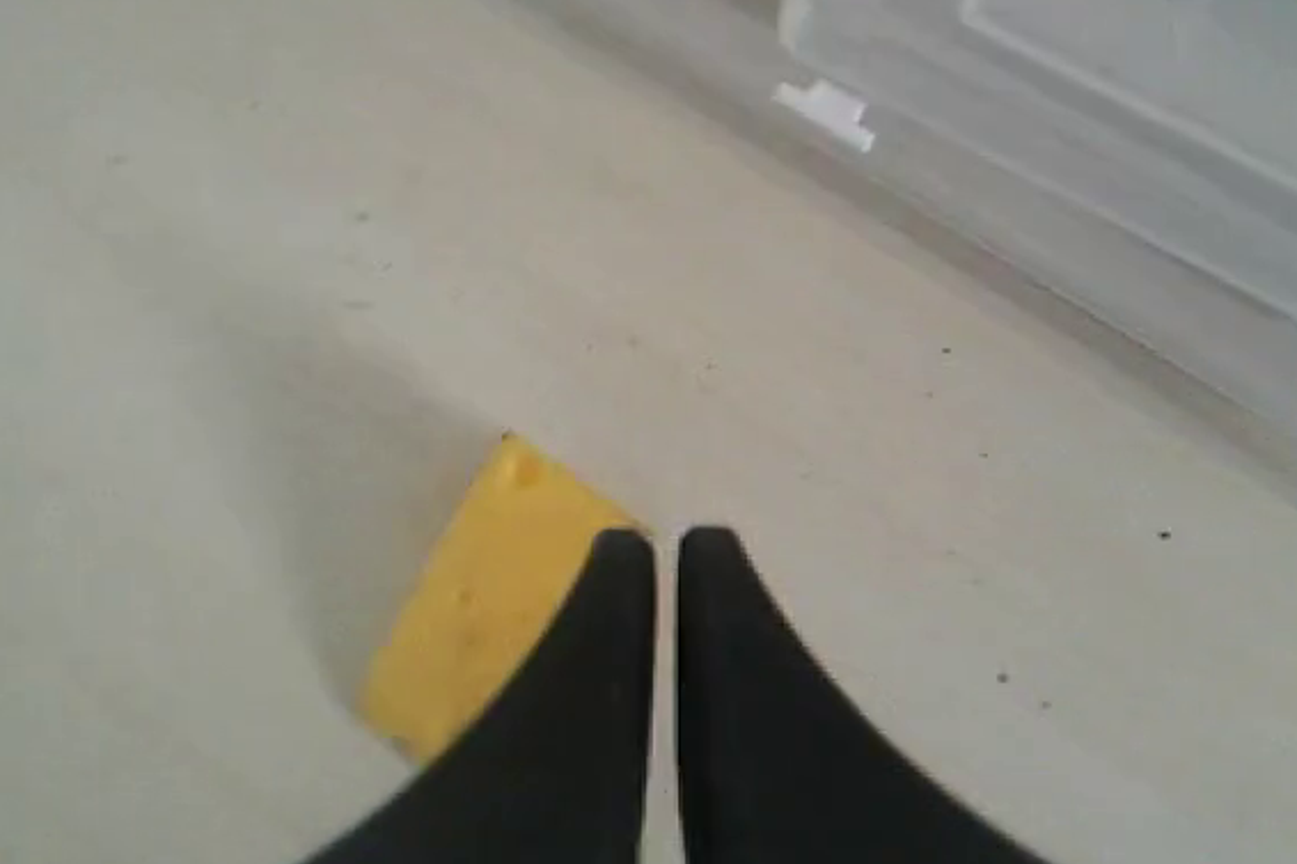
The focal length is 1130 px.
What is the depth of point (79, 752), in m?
0.233
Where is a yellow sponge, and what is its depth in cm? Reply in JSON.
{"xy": [509, 558], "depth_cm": 23.2}
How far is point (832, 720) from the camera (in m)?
0.080
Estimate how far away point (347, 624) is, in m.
0.253
